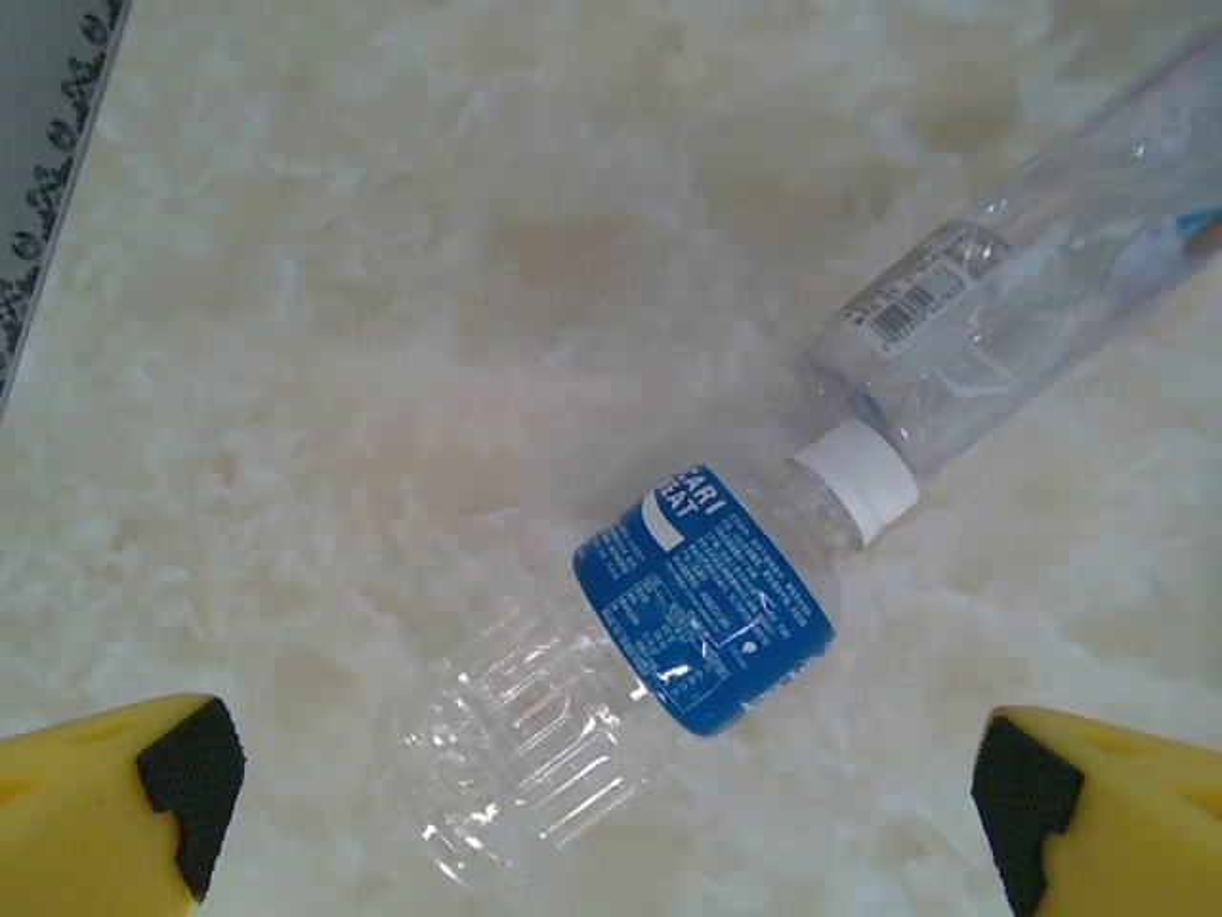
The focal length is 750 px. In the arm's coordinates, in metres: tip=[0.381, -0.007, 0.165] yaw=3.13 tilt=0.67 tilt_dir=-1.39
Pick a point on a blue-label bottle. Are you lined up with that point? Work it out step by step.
Blue-label bottle: pixel (707, 619)
Spot straight below the gripper: (657, 679)
Gap right in the picture ~ 0.012 m
Gap up in the picture ~ 0.014 m
Picture right, in the arm's axes = (cos(yaw), sin(yaw)) = (cos(3.13), sin(3.13)) = (-1.000, 0.012)
Picture up, in the arm's axes = (-sin(yaw), cos(yaw)) = (-0.012, -1.000)
Move = gap right * picture right + gap up * picture up = 0.012 * (-1.000, 0.012) + 0.014 * (-0.012, -1.000) = (-0.012, -0.014) m
Target = tip + move = (0.381, -0.007) + (-0.012, -0.014) = (0.369, -0.021) m
Length of the move = sqrt((-0.012)**2 + (-0.014)**2) = 0.018 m
Lined up (within 0.02 m)? 0.018 < 0.02, so yes
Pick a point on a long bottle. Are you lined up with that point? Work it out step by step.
Long bottle: pixel (1032, 308)
Spot straight below the gripper: (657, 679)
Gap right in the picture ~ 0.105 m
Gap up in the picture ~ 0.100 m
Picture right, in the arm's axes = (cos(yaw), sin(yaw)) = (cos(3.13), sin(3.13)) = (-1.000, 0.012)
Picture up, in the arm's axes = (-sin(yaw), cos(yaw)) = (-0.012, -1.000)
Move = gap right * picture right + gap up * picture up = 0.105 * (-1.000, 0.012) + 0.100 * (-0.012, -1.000) = (-0.106, -0.099) m
Target = tip + move = (0.381, -0.007) + (-0.106, -0.099) = (0.275, -0.106) m
Length of the move = sqrt((-0.106)**2 + (-0.099)**2) = 0.145 m
Lined up (within 0.02 m)? 0.145 >= 0.02, so no
